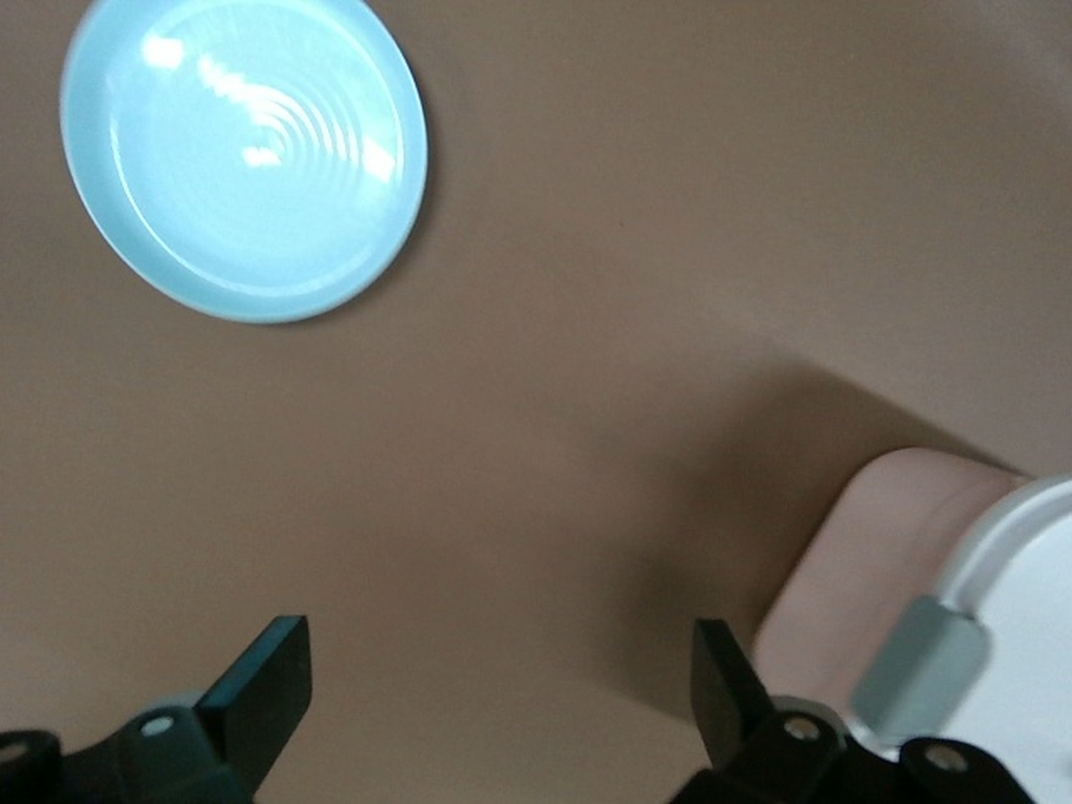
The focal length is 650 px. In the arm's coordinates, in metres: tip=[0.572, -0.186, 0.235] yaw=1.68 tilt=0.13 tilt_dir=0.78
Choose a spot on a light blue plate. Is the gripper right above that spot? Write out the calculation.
Light blue plate: at (247, 138)
Spot straight below the gripper: (492, 437)
Offset right in the picture ≈ -0.126 m
Offset up in the picture ≈ 0.174 m
Picture right, in the arm's axes = (cos(yaw), sin(yaw)) = (cos(1.68), sin(1.68)) = (-0.109, 0.994)
Picture up, in the arm's axes = (-sin(yaw), cos(yaw)) = (-0.994, -0.109)
Move = offset right · picture right + offset up · picture up = -0.126 · (-0.109, 0.994) + 0.174 · (-0.994, -0.109) = (-0.159, -0.144) m
New position = tip + move = (0.572, -0.186) + (-0.159, -0.144) = (0.413, -0.330) m
Length of the move = √((-0.159)² + (-0.144)²) = 0.215 m
Lined up (within 0.02 m)? 0.215 ≥ 0.02, so no
